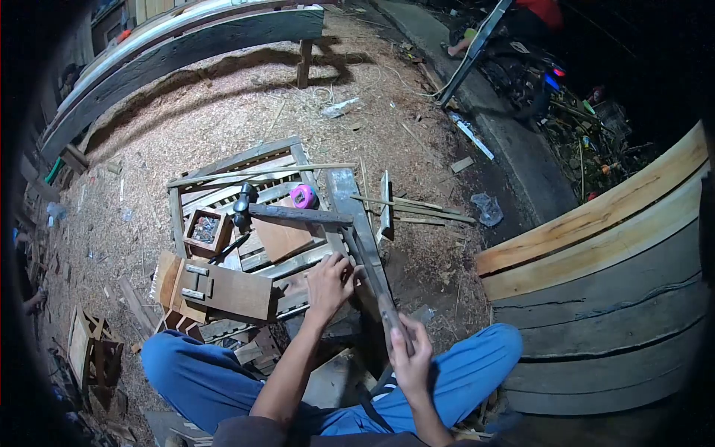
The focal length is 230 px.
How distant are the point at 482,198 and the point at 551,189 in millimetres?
880

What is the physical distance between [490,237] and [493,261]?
0.274 m

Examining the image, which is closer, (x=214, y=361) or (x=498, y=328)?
(x=214, y=361)

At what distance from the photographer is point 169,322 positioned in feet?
1.731

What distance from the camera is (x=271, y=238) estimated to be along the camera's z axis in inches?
19.41

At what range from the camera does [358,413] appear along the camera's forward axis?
39.9 cm

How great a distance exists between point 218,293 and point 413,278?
0.764 metres

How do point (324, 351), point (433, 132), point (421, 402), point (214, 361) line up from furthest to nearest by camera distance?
point (433, 132)
point (324, 351)
point (421, 402)
point (214, 361)

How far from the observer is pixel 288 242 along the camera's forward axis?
495 millimetres

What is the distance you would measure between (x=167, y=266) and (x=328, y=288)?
0.391 m

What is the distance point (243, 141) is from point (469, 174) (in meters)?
1.288

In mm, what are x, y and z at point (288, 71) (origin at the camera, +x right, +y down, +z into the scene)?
(-484, -994, 1125)

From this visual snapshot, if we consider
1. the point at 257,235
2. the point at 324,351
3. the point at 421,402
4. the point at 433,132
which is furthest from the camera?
the point at 433,132

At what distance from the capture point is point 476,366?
1.196ft

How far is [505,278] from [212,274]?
107.2cm

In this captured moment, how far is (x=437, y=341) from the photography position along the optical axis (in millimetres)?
889

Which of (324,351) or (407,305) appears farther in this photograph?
(407,305)

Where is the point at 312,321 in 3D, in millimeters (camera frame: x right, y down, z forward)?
(-100, 171, 398)

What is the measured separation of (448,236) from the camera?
105.1 centimetres

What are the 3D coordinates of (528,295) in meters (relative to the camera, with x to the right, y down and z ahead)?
(0.706, 0.287, 0.786)

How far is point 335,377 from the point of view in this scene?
1.905 ft

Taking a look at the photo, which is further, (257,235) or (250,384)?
(257,235)

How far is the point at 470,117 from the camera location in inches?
62.54
